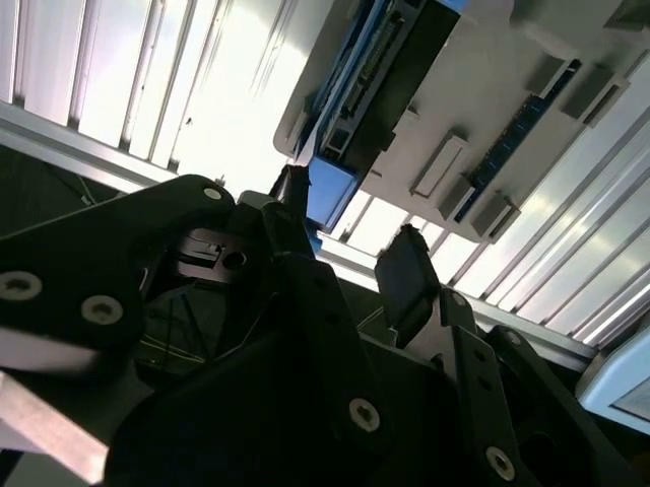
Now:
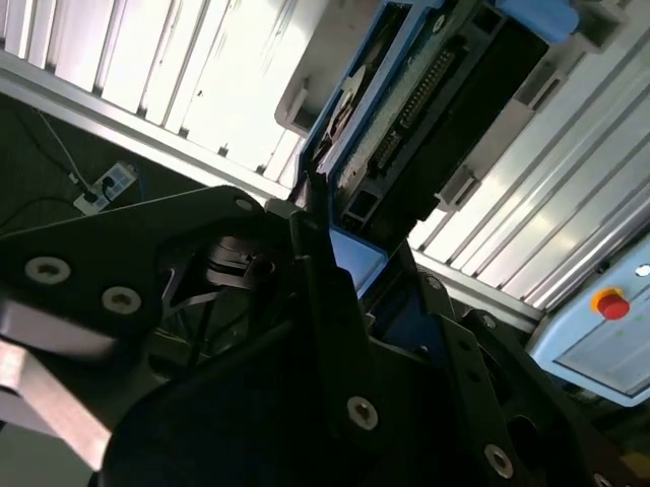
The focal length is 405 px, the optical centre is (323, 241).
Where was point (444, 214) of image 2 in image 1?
[475, 246]
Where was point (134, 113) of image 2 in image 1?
[116, 146]
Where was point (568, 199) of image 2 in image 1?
[627, 223]
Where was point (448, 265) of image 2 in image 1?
[482, 300]
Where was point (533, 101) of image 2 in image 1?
[585, 113]
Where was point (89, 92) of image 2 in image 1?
[64, 126]
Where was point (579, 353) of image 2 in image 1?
[641, 396]
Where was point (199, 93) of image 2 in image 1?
[188, 121]
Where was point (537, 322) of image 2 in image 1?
[589, 360]
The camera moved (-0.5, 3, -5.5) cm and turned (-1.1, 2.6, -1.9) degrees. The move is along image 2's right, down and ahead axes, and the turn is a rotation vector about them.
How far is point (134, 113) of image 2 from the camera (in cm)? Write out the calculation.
Same point in image 1: (116, 146)
Lens distortion: small
With the camera's turn undone = (116, 146) rotated by (1.1, -2.6, 1.9) degrees = (95, 128)
Shift in x = 95 - 134 = -39 px
Pixels from centre = 95 - 323 = -228 px
Depth = (focal length * move right - pixels from centre * move ahead) / shift = (405 * (-0.5) - (-228) * (-5.5)) / (-39) = (-202.5 - 1254) / (-39) = -1456.5 / (-39) = 37.3 cm
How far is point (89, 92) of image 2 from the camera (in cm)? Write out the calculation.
Same point in image 1: (64, 126)
Lens distortion: small
With the camera's turn undone = (64, 126) rotated by (1.1, -2.6, 1.9) degrees = (40, 105)
Shift in x = 40 - 89 = -49 px
Pixels from centre = 40 - 323 = -283 px
Depth = (focal length * move right - pixels from centre * move ahead) / shift = (405 * (-0.5) - (-283) * (-5.5)) / (-49) = (-202.5 - 1556.5) / (-49) = -1759 / (-49) = 35.9 cm
